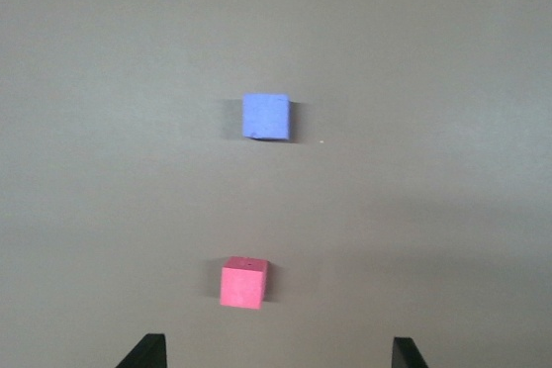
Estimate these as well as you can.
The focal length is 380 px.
Horizontally, the gripper falls on this side of the small matte red-pink foam cube at x=244, y=274 in the photo: right
Toward the small matte purple-blue foam cube at x=266, y=111, the small matte red-pink foam cube at x=244, y=274 must move in the image in this vertical direction: up.
Keeping the gripper fixed, to line up with it the small matte purple-blue foam cube at x=266, y=111 would have to be pushed in this view to the right.
